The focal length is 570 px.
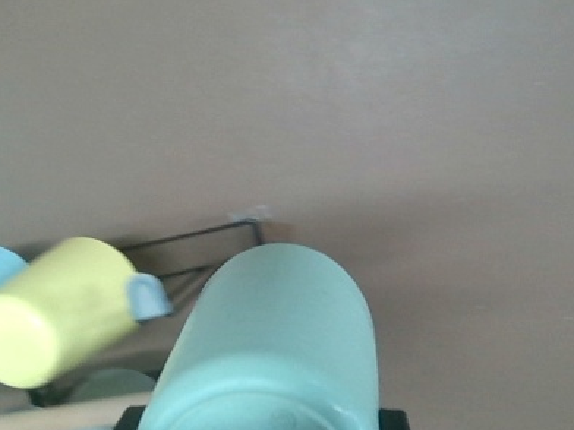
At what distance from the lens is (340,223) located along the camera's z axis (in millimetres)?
448

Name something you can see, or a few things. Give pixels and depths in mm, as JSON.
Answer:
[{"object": "green cup", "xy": [258, 419], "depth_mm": 121}]

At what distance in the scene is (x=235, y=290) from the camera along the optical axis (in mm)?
172

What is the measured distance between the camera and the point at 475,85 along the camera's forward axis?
1.374 ft

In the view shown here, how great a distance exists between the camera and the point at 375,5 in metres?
0.418

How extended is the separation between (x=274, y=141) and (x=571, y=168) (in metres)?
0.227

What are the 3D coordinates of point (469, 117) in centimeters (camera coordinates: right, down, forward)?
(13.7, -7.3, 42.3)

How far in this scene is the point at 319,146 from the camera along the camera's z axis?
0.440 meters

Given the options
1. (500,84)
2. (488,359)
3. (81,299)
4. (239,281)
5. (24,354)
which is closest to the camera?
(239,281)

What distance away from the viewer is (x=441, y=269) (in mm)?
444

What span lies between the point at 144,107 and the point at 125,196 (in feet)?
0.241

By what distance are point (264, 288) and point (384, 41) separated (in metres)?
0.305

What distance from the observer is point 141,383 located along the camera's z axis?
399 millimetres

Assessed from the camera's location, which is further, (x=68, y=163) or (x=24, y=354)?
(x=68, y=163)

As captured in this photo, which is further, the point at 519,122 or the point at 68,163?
the point at 68,163

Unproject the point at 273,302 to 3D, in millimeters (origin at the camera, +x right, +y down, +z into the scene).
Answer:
(-4, 24, 157)

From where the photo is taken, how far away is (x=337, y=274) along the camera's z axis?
19.7cm

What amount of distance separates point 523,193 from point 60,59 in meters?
0.374
